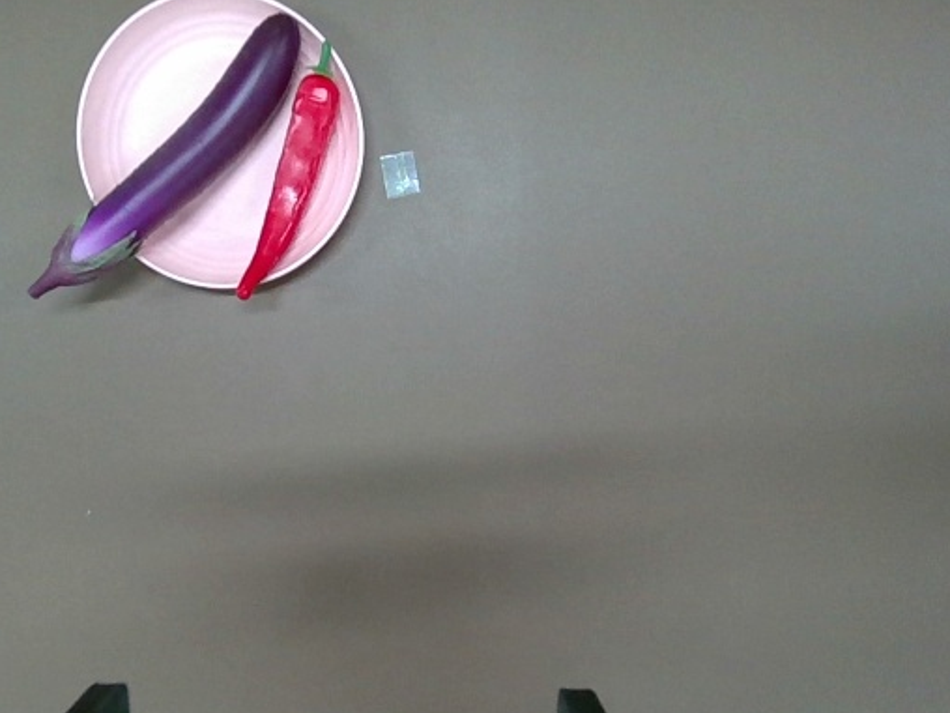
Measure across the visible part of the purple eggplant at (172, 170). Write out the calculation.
True span ≈ 22.6 cm
Endpoints: (65, 286), (299, 36)
Span in the image = √((299 - 65)² + (286 - 36)²) = 342 px
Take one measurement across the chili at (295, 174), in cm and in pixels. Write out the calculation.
True span ≈ 15.5 cm
Endpoints: (264, 280), (330, 60)
Span in the image = √((330 - 264)² + (280 - 60)²) = 230 px
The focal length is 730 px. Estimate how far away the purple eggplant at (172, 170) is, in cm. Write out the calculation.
Distance = focal length · true span / span in the image = 730 · 22.6 / 342 = 48.2 cm
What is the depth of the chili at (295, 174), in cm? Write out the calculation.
Distance = focal length · true span / span in the image = 730 · 15.5 / 230 = 49.2 cm
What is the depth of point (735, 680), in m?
0.57
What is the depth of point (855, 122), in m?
0.51
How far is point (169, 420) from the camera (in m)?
0.55
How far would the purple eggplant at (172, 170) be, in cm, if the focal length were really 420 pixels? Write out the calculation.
Distance = focal length · true span / span in the image = 420 · 22.6 / 342 = 27.8 cm
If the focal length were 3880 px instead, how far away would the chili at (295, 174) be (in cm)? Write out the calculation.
Distance = focal length · true span / span in the image = 3880 · 15.5 / 230 = 261.5 cm
